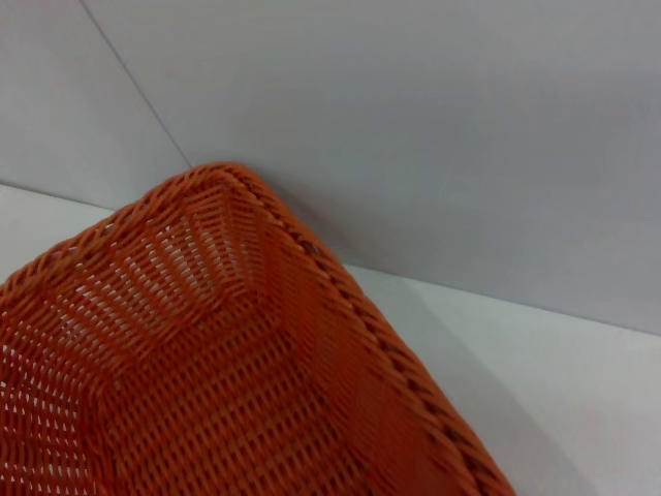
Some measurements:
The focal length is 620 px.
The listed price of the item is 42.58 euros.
The spot at (252, 105): more than 200 mm from the lens or not? Reply YES or NO.
Answer:
YES
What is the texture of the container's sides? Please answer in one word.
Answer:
Woven
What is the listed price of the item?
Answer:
The listed price of the item is 42.58 euros.
If I drew a straight line from the spot at (252, 105) to the spot at (7, 148), how long would it be?
Answer:
Around 337 mm.
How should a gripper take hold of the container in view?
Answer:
It should grasp the container firmly by its thick rim and lift it steadily.
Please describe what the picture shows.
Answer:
The picture shows an empty orange-red wicker basket resting on a white surface beside a plain pale vertical panel.
